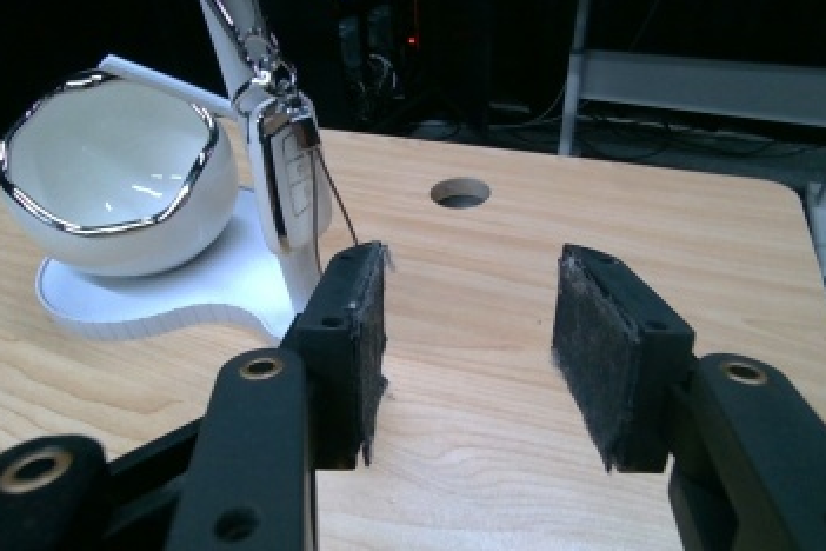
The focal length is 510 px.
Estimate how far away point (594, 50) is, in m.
1.459
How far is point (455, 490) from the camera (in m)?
0.225
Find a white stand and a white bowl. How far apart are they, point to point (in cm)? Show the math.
White stand: pixel (227, 288), depth ≈ 32.5 cm
White bowl: pixel (116, 168), depth ≈ 35.7 cm
Offset in the image plane ≈ 12.3 cm
Depth offset = 35.7 - 32.5 = 3.2 cm
Total distance = sqrt(offset in the image plane^2 + depth offset^2) = sqrt(12.3^2 + 3.2^2) = 12.7 cm
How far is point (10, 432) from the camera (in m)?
0.265
